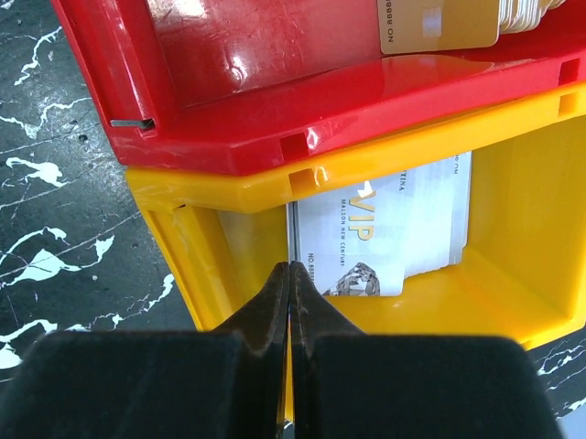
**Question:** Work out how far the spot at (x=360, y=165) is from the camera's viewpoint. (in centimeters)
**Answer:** Around 10.1 cm.

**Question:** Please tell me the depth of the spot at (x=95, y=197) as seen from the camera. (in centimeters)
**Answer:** Somewhere near 16.5 cm.

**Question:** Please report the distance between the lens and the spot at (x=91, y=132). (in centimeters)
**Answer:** 15.3 cm, roughly.

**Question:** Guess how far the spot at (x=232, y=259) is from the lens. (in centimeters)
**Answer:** The depth is 17.8 cm.

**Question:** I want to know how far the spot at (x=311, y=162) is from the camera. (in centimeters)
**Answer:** That's 9.8 cm.

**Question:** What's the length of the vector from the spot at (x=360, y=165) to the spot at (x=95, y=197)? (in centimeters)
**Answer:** Somewhere around 12.8 cm.

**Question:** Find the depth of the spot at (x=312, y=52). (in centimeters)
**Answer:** Estimated at 15.8 cm.

